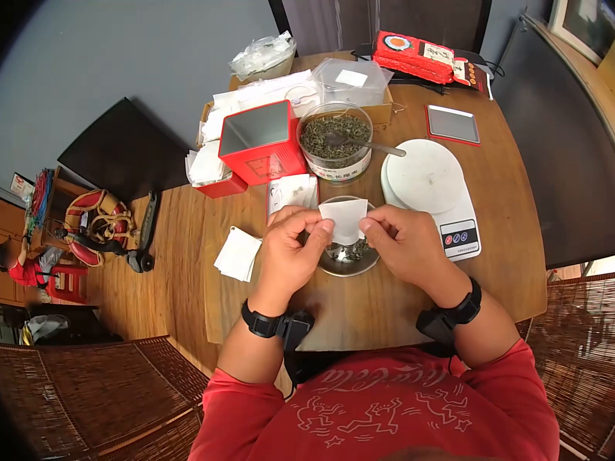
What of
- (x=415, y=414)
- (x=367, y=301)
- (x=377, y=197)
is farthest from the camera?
(x=377, y=197)

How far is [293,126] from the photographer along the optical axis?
34.8 cm

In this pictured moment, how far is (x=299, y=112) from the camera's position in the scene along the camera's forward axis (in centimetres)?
39.4

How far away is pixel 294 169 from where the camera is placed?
1.316 feet

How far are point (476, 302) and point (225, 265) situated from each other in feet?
1.31

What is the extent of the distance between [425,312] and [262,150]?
32.7 centimetres

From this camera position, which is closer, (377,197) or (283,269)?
(283,269)

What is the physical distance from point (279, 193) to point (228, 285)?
193 mm

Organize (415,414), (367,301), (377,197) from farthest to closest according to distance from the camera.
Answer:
(377,197) > (367,301) > (415,414)

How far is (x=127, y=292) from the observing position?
1283 millimetres

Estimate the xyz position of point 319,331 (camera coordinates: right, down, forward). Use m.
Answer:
(0.019, 0.167, 0.364)

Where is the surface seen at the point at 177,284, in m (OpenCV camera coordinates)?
(-0.788, 0.322, 1.245)

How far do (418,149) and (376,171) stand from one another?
0.288 ft

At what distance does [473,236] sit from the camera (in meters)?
0.33

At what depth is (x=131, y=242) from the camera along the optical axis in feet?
4.61

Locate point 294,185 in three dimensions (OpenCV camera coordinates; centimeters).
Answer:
(-2.4, -7.9, 41.4)

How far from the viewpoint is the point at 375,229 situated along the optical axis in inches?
11.10

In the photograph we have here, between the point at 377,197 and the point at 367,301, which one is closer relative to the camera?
the point at 367,301

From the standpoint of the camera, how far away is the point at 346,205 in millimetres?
278

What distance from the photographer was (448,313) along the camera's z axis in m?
0.26

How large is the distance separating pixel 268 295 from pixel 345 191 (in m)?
0.22

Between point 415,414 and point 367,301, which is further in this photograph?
point 367,301

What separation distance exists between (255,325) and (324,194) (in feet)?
0.82
